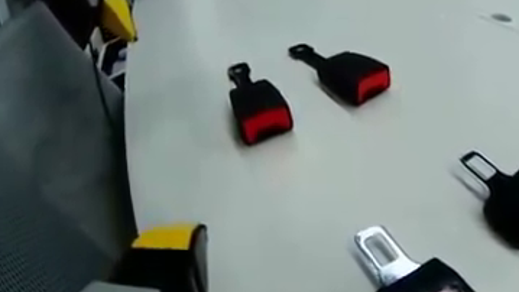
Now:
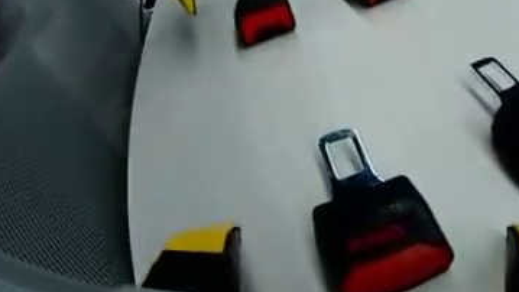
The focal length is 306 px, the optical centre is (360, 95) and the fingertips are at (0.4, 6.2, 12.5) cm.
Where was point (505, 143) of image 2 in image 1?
[496, 221]
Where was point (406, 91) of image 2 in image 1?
[409, 185]
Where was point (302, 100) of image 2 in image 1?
[321, 201]
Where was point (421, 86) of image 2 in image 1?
[420, 179]
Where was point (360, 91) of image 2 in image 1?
[370, 188]
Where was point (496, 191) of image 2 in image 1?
[499, 259]
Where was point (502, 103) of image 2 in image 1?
[489, 189]
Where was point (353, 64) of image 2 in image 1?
[356, 163]
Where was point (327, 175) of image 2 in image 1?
[369, 266]
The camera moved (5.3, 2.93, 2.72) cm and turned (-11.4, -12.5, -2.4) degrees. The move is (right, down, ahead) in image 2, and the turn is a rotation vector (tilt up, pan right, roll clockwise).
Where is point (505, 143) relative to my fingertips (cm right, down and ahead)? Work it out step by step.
In image 1: (496, 221)
Lens distortion: too large to triangulate
Estimated depth: about 13.9 cm
Right of the camera: about 7.2 cm
Down from the camera: about 2.4 cm
Offset = (right, down, depth) - fingertips = (7.2, 2.4, 13.9) - (0.4, 6.2, 12.5) = (6.8, -3.8, 1.4) cm
Would closing now pinch that exact spot? no
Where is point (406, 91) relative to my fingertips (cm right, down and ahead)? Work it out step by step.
In image 1: (409, 185)
Lens distortion: small
Corrected for the turn = (409, 185) rotated by (11.4, 12.5, 2.4) degrees = (475, 128)
Disparity in x = 475 - 406 = 69 px
Pixels from centre = 475 - 360 = 115 px
Depth = (focal length * move right - pixels from centre * move ahead) / disparity = (306 * 5.3 - 115 * 2.72) / 69 = (1621.8 - 312.8) / 69 = 1309 / 69 = 19.0 cm
Right of the camera = (x - centre x) * depth / focal length = (406 - 360) * 19.0 / 306 = 2.9 cm
Down from the camera = (y - centre y) * depth / focal length = (91 - 95) * 19.0 / 306 = -0.2 cm
Offset = (right, down, depth) - fingertips = (2.9, -0.2, 19.0) - (0.4, 6.2, 12.5) = (2.5, -6.4, 6.5) cm
Would closing now pinch that exact spot? no
